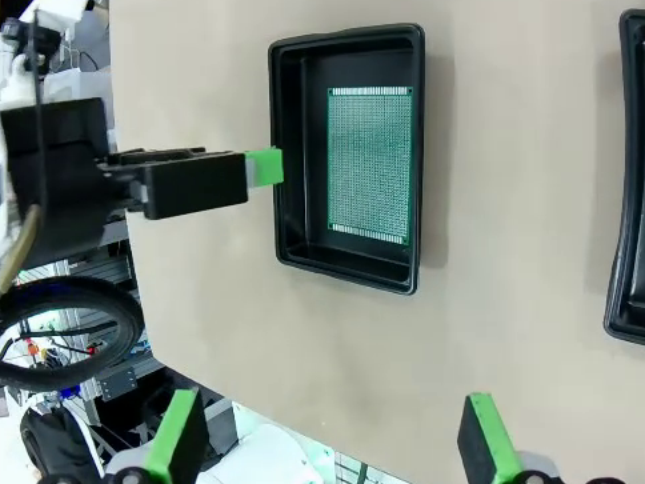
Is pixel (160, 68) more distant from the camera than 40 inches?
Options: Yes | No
No
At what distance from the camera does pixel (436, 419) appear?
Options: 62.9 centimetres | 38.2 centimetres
38.2 centimetres
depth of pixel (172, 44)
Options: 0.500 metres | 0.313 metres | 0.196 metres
0.500 metres
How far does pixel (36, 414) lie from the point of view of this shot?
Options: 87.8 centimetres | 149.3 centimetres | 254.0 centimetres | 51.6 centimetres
149.3 centimetres
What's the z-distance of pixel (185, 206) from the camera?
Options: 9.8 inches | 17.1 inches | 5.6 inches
9.8 inches
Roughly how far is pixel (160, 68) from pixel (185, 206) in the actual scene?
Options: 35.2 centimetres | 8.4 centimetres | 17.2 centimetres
35.2 centimetres
